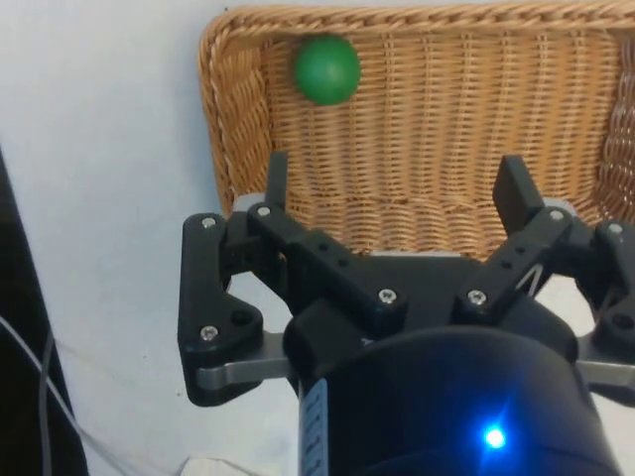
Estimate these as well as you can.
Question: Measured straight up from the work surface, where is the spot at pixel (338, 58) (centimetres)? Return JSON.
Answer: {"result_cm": 4.3}

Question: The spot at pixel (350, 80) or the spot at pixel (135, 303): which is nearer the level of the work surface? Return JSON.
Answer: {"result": "spot at pixel (135, 303)"}

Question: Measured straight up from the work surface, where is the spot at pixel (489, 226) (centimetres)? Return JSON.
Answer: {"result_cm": 2.6}

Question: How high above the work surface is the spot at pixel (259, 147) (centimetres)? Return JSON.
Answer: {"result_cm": 2.3}

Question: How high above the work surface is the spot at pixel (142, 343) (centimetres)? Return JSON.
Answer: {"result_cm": 0.0}

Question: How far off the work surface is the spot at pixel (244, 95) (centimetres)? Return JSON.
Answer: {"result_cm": 3.4}

